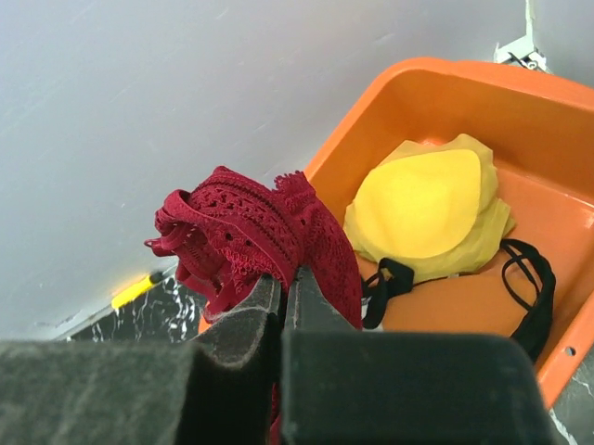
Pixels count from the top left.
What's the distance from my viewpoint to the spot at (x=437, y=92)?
Close to 16.3in.
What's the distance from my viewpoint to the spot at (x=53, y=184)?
Close to 18.2in.
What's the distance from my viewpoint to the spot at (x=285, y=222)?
Close to 5.3in.
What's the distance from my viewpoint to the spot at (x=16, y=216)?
Close to 18.9in.
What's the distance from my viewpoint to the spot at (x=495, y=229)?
Close to 15.0in.
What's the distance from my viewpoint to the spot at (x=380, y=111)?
Close to 17.2in.
